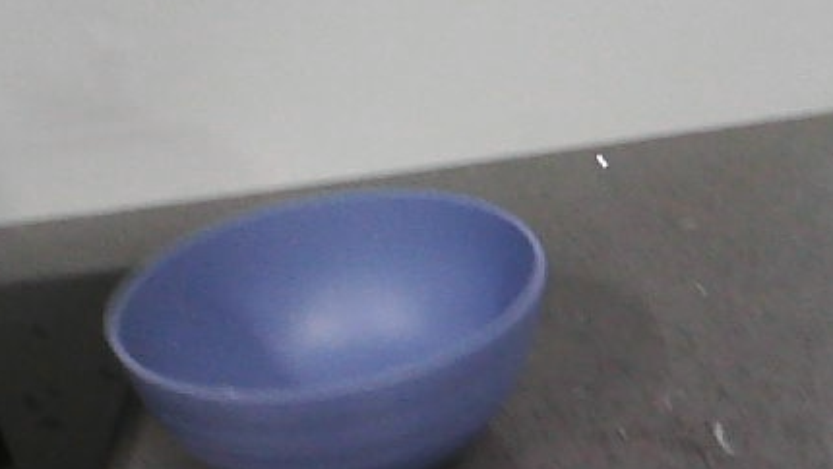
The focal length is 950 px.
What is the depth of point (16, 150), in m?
0.57
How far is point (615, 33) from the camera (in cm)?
58.0
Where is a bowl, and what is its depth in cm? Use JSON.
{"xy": [322, 343], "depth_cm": 40.3}
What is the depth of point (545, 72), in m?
0.59
